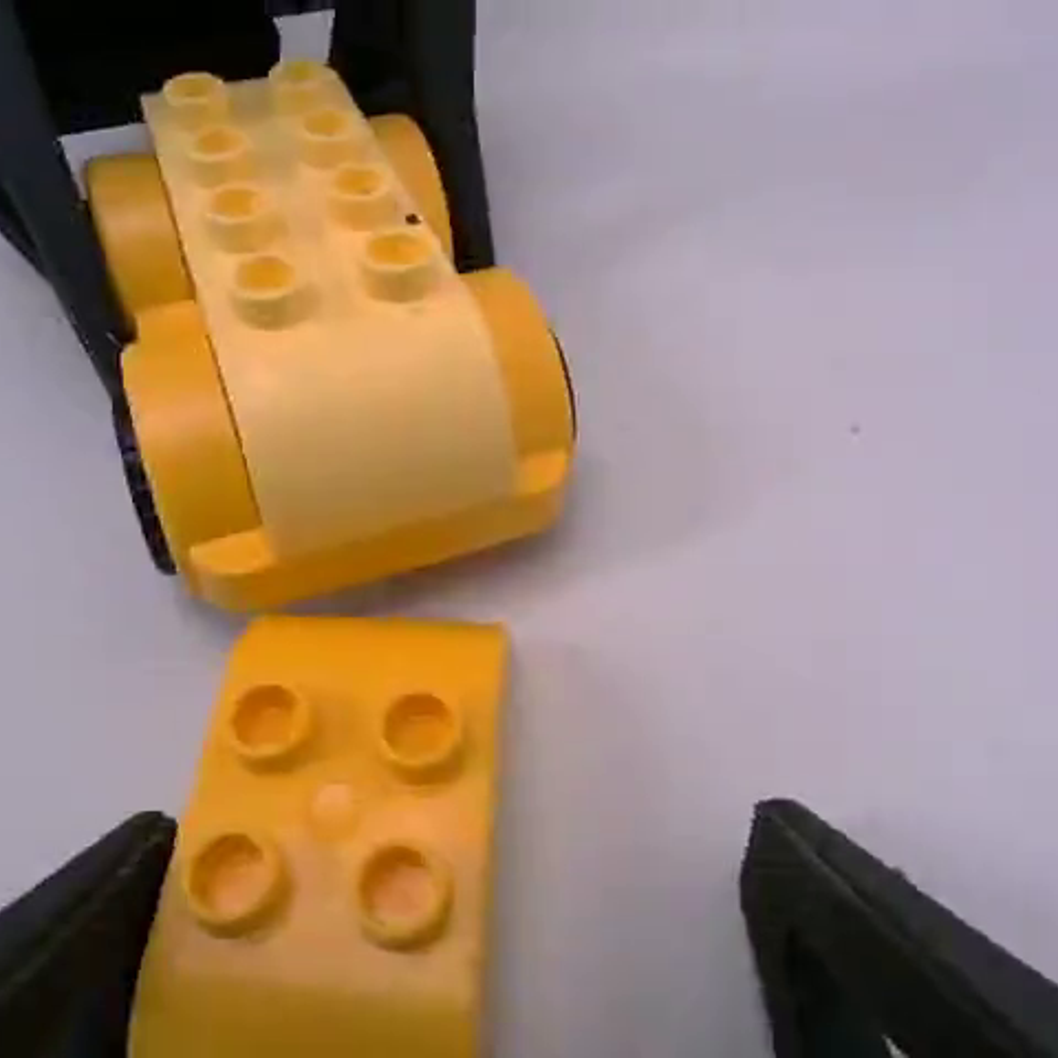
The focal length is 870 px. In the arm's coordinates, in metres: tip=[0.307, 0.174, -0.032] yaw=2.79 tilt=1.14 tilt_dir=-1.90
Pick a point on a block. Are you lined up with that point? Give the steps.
Block: at (331, 829)
Going straight down, the gripper lands at: (467, 856)
Offset right in the image ≈ -0.014 m
Offset up in the image ≈ -0.001 m
Image right, in the arm's axes = (cos(yaw), sin(yaw)) = (cos(2.79), sin(2.79)) = (-0.939, 0.344)
Image up, in the arm's axes = (-sin(yaw), cos(yaw)) = (-0.344, -0.939)
Move = offset right × image right + offset up × image up = -0.014 × (-0.939, 0.344) + (-0.001) × (-0.344, -0.939) = (0.013, -0.004) m
Goal = tip + move = (0.307, 0.174) + (0.013, -0.004) = (0.320, 0.170) m
Distance to move = √(0.013² + (-0.004)²) = 0.014 m
Lined up (within 0.02 m)? 0.014 < 0.02, so yes
